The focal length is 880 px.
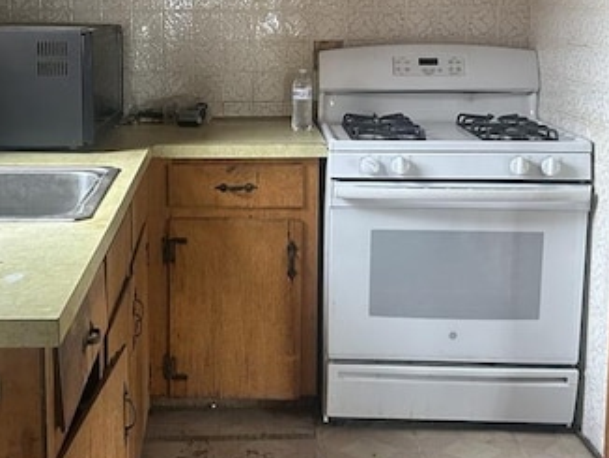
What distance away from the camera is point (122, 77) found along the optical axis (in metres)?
2.98

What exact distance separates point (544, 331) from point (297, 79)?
3.66ft

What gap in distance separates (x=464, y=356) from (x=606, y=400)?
404 mm

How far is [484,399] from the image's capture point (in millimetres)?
2773

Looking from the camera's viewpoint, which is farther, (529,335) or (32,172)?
(529,335)

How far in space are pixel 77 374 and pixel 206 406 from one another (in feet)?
4.91

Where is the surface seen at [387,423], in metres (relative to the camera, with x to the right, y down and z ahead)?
(0.25, 0.60, 2.83)

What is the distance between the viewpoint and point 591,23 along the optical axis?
8.53 ft

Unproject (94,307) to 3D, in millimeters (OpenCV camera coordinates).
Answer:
(-379, 141, 1566)

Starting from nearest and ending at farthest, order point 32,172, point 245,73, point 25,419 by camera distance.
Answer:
point 25,419 < point 32,172 < point 245,73

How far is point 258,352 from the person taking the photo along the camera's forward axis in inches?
110

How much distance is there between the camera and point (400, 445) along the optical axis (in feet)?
8.88

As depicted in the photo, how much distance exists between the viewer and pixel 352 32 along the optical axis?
3.10m

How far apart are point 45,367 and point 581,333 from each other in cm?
194

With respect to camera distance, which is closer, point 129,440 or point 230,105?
point 129,440

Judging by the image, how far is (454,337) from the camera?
8.94 ft

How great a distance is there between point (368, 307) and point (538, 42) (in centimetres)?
113

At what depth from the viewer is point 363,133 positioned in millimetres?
2734

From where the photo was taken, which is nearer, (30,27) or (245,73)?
(30,27)

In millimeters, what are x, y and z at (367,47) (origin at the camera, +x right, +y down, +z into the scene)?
(217, -633, 3043)

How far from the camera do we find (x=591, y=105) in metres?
2.62

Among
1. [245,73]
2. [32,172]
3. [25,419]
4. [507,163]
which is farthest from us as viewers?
[245,73]

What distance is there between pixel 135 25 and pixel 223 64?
0.34 metres
